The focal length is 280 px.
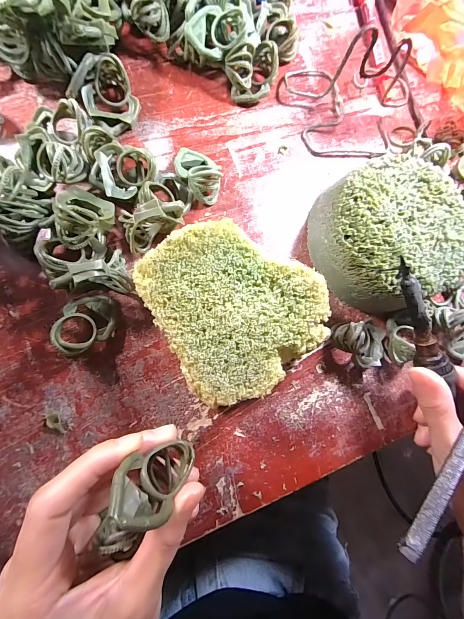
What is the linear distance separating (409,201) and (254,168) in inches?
4.45

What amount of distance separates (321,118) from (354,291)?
15.2 cm

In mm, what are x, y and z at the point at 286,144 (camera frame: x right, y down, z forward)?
(44, -133, 229)

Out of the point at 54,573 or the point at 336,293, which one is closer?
the point at 54,573

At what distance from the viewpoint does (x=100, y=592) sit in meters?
0.120

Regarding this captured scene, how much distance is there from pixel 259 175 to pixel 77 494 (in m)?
0.228

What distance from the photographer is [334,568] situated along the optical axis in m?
0.320

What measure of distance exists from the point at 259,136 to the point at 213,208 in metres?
0.073

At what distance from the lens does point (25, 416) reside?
171 mm

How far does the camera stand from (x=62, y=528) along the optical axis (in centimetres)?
11.7

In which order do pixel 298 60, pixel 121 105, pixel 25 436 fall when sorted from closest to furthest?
pixel 25 436, pixel 121 105, pixel 298 60

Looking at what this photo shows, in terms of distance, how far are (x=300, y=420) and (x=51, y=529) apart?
0.150 meters

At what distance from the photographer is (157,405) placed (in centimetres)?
18.6

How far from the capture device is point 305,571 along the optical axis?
0.293 meters

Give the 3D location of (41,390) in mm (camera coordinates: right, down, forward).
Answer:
(-118, 50, 174)

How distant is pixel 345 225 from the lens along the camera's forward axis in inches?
7.33

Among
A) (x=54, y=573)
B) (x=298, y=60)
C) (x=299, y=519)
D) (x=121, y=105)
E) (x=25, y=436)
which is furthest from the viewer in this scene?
(x=299, y=519)

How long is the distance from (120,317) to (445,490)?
0.702ft

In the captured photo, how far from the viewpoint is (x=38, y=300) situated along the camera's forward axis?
0.182 m

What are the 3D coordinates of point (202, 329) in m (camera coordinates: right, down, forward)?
(-0.016, 0.011, 0.157)

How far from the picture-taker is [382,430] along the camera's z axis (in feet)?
0.698

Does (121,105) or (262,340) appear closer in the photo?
(262,340)

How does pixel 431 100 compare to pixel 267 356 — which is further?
pixel 431 100
